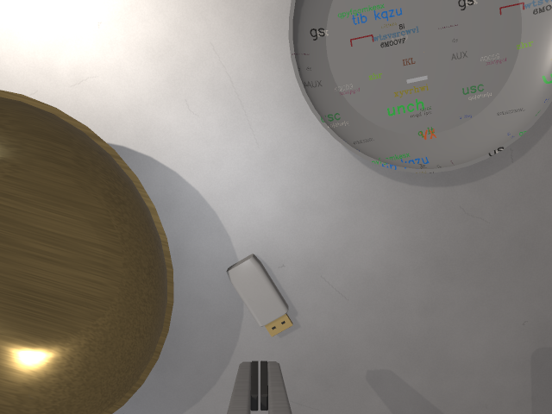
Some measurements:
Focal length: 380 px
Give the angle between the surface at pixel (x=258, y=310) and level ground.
1°.
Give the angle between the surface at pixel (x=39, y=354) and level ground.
30°.
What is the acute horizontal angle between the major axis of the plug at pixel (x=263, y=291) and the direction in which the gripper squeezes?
59°.
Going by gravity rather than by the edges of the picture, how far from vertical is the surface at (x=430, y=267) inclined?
90°.
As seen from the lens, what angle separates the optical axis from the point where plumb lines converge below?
9°.
